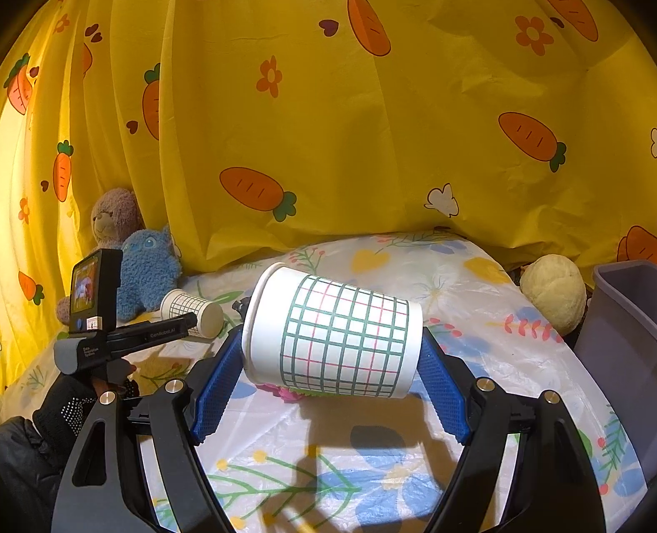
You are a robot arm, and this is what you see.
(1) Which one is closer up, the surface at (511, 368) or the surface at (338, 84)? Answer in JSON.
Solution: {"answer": "surface at (511, 368)"}
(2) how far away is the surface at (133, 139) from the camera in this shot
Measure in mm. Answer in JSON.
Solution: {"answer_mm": 381}
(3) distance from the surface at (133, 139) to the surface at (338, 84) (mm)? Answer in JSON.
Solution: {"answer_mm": 437}
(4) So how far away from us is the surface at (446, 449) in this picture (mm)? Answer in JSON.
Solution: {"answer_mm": 138}
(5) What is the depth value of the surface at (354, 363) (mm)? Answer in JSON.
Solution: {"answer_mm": 103}
